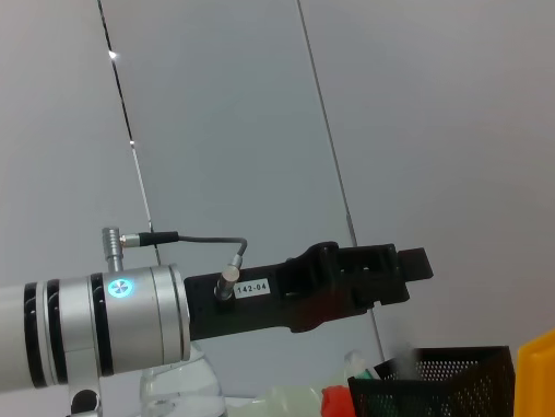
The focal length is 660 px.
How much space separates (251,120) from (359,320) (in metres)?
0.28

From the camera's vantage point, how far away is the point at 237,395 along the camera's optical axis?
3.015 feet

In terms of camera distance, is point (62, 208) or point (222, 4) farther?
point (62, 208)

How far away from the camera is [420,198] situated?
0.65 metres

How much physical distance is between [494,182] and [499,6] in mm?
149

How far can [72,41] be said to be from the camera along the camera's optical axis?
3.254ft

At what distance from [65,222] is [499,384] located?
2.292 feet

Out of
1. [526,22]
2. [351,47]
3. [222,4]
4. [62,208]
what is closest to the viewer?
[526,22]

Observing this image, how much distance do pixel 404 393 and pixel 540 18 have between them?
0.34m

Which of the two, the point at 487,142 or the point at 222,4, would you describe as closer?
the point at 487,142

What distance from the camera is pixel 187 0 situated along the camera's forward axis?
87.5cm

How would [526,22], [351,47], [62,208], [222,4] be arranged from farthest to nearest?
[62,208] → [222,4] → [351,47] → [526,22]

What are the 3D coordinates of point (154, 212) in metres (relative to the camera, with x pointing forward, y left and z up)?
(1.010, 0.188, -0.007)

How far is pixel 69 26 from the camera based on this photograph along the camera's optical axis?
0.99 metres

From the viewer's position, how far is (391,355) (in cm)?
70.8

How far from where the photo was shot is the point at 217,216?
894 millimetres

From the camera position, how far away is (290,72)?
756 mm

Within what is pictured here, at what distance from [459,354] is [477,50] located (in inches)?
11.27

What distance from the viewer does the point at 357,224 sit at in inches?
28.11

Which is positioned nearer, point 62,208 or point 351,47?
point 351,47

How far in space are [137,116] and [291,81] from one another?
339 millimetres

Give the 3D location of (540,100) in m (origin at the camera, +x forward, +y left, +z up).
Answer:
(0.552, -0.215, 0.089)

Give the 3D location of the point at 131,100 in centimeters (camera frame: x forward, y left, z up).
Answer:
(101.0, 22.3, 16.5)
